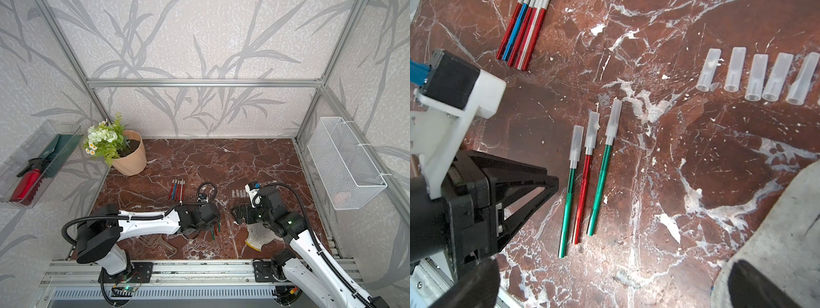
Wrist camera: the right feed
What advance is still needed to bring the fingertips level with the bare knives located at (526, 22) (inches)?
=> Approx. 13.6 inches
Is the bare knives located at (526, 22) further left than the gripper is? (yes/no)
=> Yes
